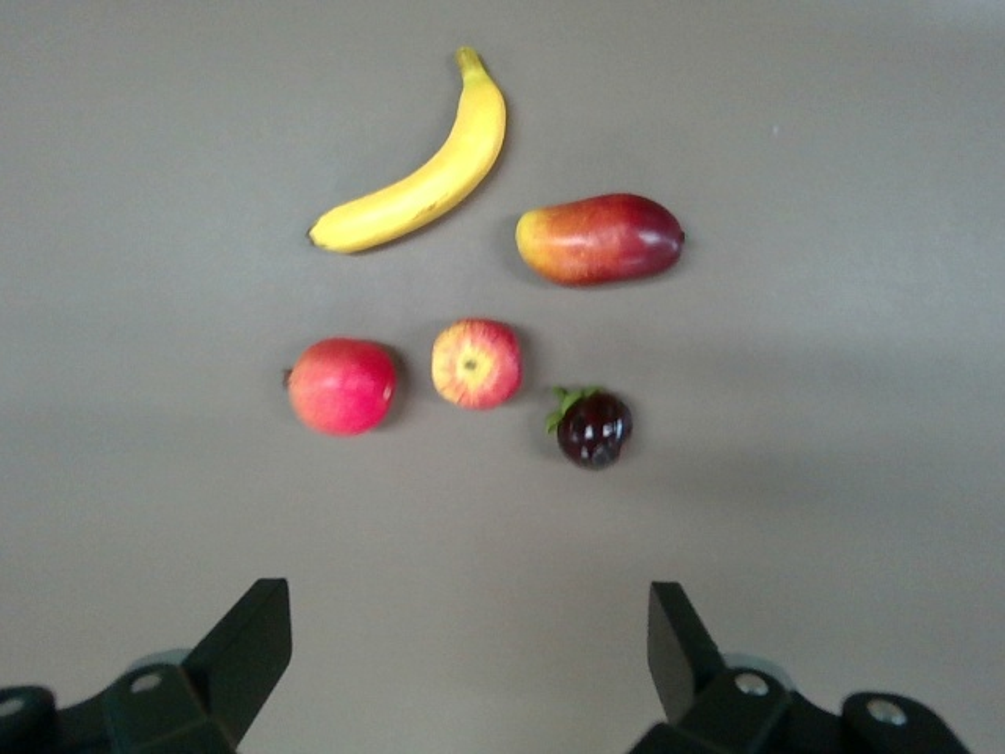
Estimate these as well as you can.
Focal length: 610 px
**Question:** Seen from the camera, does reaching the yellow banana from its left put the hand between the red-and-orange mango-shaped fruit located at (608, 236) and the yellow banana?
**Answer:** no

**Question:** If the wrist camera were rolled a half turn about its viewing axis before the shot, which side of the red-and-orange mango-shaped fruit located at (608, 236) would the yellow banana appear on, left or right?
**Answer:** right

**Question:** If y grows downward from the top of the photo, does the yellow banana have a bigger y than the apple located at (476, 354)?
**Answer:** no

